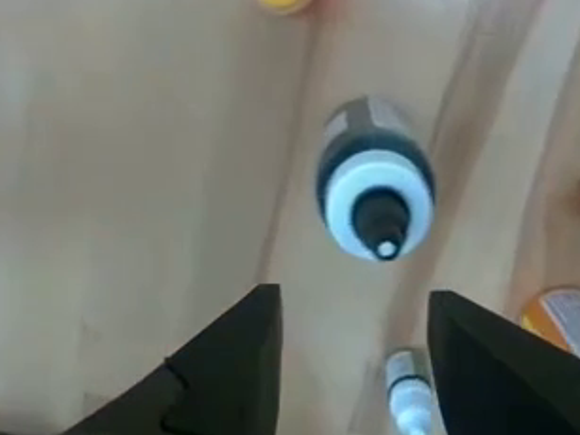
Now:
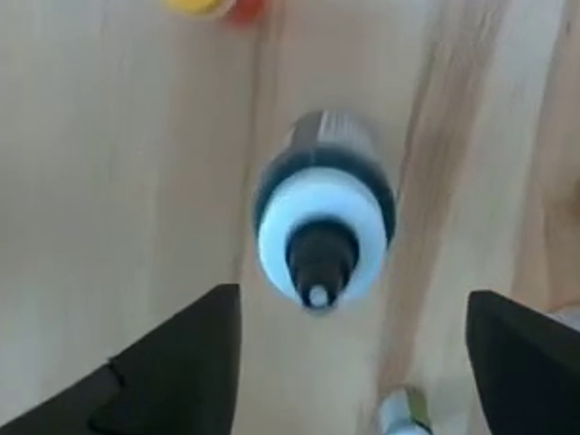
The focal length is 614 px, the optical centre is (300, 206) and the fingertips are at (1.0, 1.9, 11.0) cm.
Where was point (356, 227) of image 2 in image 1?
[408, 199]
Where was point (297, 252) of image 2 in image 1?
[363, 214]
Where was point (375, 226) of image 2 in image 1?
[423, 198]
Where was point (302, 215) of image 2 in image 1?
[367, 185]
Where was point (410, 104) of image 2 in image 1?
[440, 100]
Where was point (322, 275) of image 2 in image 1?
[388, 233]
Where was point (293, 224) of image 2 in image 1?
[359, 191]
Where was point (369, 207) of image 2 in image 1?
[419, 183]
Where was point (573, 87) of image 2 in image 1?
out of view
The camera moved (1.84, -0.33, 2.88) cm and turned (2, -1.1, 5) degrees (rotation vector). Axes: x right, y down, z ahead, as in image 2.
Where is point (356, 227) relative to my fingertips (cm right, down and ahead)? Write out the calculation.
Match in image 1: (408, 199)
Lens distortion: small
Corrected for the turn = (408, 199) rotated by (-2, 1.1, -5) degrees = (420, 210)
Shift in x = 420 - 356 = 64 px
Pixels from centre = 420 - 300 = 120 px
Depth = (focal length * move right - pixels from centre * move ahead) / shift = (614 * 1.84 - 120 * 2.88) / 64 = (1129.76 - 345.6) / 64 = 784.16 / 64 = 12.3 cm
Right of the camera = (x - centre x) * depth / focal length = (356 - 300) * 12.3 / 614 = 1.1 cm
Down from the camera = (y - centre y) * depth / focal length = (227 - 206) * 12.3 / 614 = 0.4 cm
From the fingertips = (right, down, depth) - fingertips = (1.1, 0.4, 12.3) - (1.0, 1.9, 11.0) = (0.1, -1.5, 1.3) cm
Would the fingertips close on that exact spot? no
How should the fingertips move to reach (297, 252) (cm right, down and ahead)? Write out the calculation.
Match in image 1: (363, 214)
Lens distortion: small
Corrected for the turn = (363, 214) rotated by (-2, 1.1, -5) degrees = (376, 229)
Shift in x = 376 - 297 = 79 px
Pixels from centre = 376 - 300 = 76 px
Depth = (focal length * move right - pixels from centre * move ahead) / shift = (614 * 1.84 - 76 * 2.88) / 79 = (1129.76 - 218.88) / 79 = 910.88 / 79 = 11.5 cm
Right of the camera = (x - centre x) * depth / focal length = (297 - 300) * 11.5 / 614 = -0.1 cm
Down from the camera = (y - centre y) * depth / focal length = (252 - 206) * 11.5 / 614 = 0.9 cm
From the fingertips = (right, down, depth) - fingertips = (-0.1, 0.9, 11.5) - (1.0, 1.9, 11.0) = (-1.1, -1.0, 0.5) cm
Would the fingertips close on that exact spot? maybe
